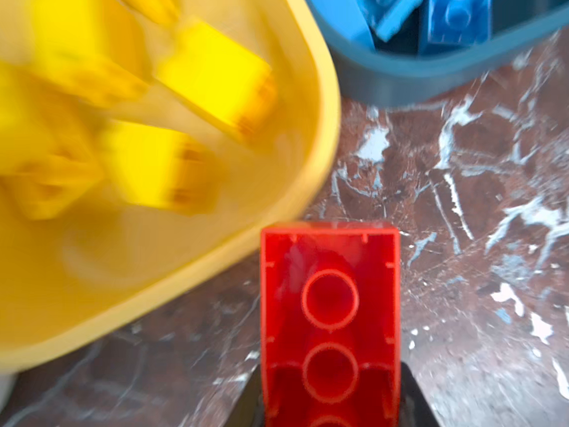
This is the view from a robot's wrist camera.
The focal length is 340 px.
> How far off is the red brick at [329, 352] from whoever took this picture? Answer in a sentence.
From where the picture was taken, the red brick at [329, 352] is about 8.0 cm away.
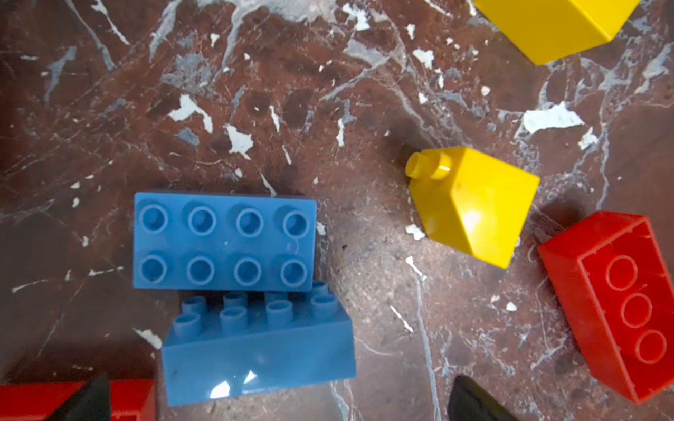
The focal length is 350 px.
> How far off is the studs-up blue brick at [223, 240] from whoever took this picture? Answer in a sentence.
From where the picture was taken, the studs-up blue brick at [223, 240] is about 12.0 cm away.
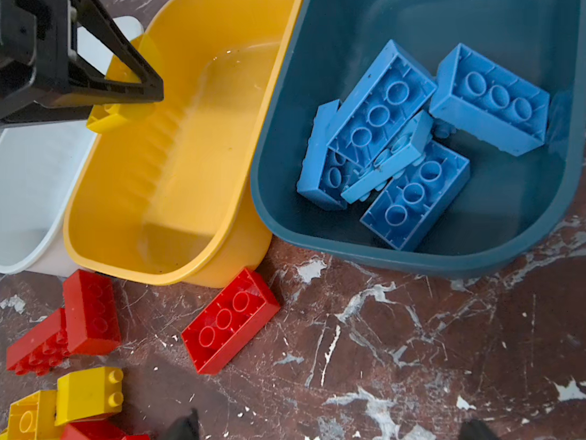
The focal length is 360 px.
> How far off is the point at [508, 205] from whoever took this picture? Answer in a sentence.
From where the picture was taken, the point at [508, 205] is about 20.1 cm away.
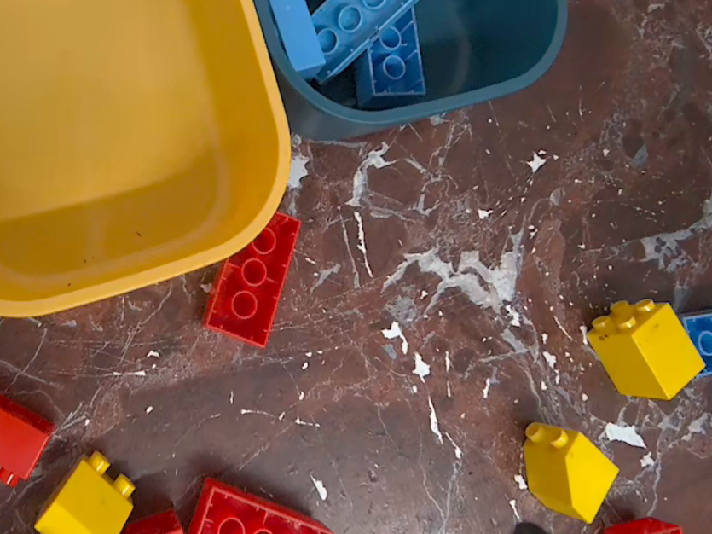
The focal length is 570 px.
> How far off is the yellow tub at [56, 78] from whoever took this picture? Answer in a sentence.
From where the picture was taken, the yellow tub at [56, 78] is about 26.6 cm away.
